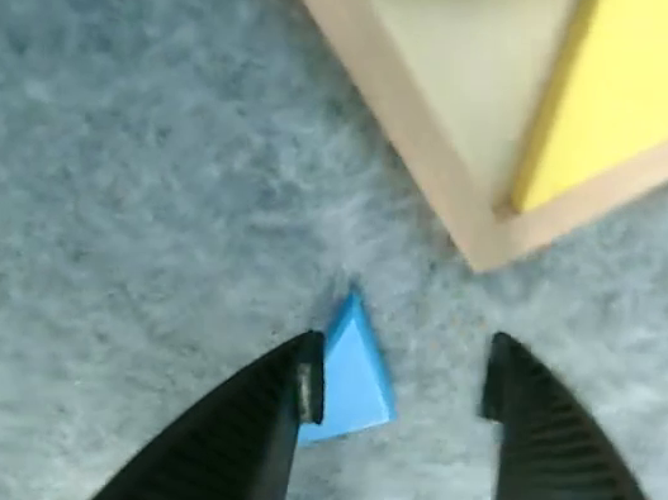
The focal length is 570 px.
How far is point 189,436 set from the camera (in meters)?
0.092

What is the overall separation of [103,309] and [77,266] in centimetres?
1.2

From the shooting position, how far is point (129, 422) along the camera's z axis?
153mm

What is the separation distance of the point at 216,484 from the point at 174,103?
0.236ft

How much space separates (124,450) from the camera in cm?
15.7

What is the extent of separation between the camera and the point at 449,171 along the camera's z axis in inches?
4.40

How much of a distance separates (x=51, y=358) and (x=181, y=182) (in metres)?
0.060

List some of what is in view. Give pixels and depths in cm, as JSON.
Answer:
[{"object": "yellow triangle", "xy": [653, 65], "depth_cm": 9.9}, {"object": "small light blue triangle", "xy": [353, 375], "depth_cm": 13.4}]

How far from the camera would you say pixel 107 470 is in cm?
16.1

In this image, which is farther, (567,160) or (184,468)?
(567,160)

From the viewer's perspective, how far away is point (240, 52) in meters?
0.110

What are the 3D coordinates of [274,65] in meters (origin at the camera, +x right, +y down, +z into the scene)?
(-0.012, -0.036, 0.111)

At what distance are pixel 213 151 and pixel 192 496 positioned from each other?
67 millimetres

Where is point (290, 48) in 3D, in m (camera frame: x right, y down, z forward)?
(-0.008, -0.039, 0.110)

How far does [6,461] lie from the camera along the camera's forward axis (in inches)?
6.33

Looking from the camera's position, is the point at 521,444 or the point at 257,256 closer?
the point at 521,444

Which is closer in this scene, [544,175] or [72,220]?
[544,175]

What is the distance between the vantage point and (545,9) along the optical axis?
0.333 feet
